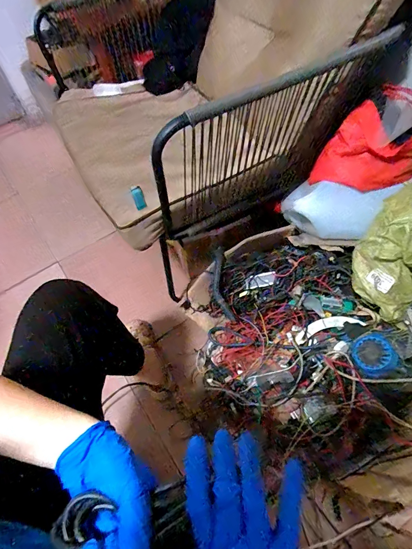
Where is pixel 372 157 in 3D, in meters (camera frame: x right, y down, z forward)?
(0.393, -0.276, 0.760)

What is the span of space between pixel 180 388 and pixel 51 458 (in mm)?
610

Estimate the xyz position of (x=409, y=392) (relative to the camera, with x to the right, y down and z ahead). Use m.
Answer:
(0.434, 0.252, 0.685)

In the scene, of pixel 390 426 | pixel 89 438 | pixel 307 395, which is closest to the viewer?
pixel 89 438

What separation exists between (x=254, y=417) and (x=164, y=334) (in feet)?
1.165

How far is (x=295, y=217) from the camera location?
0.873 meters

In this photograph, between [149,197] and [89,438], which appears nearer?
[89,438]

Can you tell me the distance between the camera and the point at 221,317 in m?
0.925

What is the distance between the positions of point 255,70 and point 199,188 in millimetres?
386

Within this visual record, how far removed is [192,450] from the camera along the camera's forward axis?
0.290m

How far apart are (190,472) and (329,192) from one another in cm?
72.9

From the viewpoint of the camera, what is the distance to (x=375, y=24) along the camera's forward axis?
2.061 ft

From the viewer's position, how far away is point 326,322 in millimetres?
887

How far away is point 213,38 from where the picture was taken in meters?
0.936

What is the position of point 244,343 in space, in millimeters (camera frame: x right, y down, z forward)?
(110, 195, 910)

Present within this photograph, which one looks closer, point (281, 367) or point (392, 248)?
point (392, 248)

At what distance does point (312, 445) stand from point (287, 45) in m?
0.963

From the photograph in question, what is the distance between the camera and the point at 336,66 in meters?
0.669

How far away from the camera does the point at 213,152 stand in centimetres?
66.5

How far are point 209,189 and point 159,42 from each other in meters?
0.839

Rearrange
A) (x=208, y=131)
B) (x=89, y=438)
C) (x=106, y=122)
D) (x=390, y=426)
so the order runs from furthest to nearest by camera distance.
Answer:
(x=106, y=122) → (x=390, y=426) → (x=208, y=131) → (x=89, y=438)

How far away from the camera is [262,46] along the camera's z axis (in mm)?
835

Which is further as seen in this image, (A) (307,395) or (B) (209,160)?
(A) (307,395)
